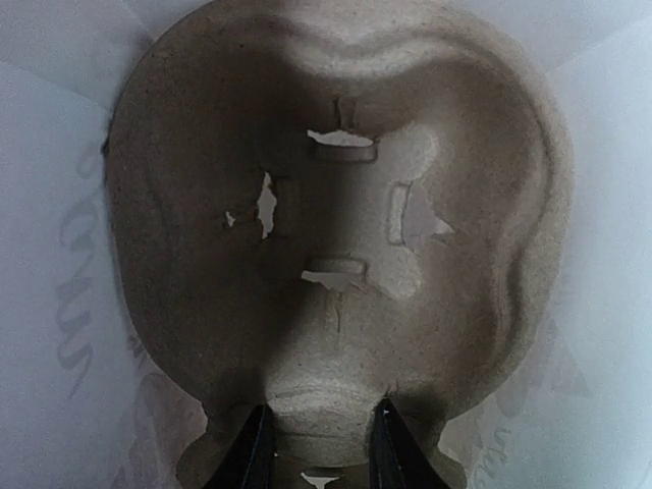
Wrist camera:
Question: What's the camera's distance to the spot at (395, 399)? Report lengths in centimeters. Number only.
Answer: 9

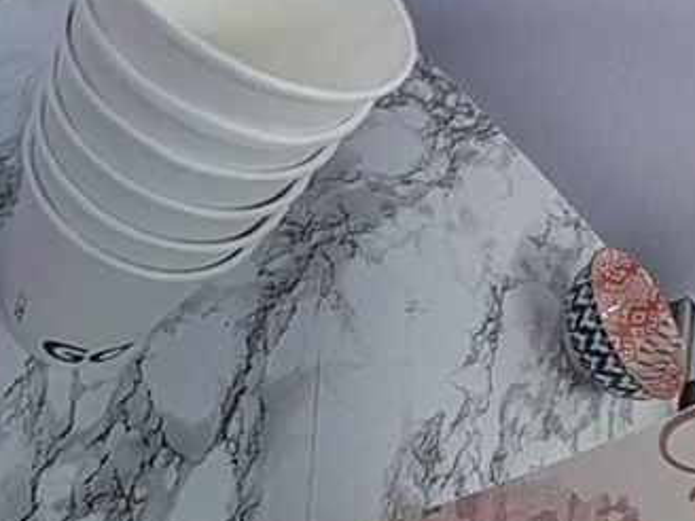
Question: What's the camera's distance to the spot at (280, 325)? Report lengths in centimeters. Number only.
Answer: 37

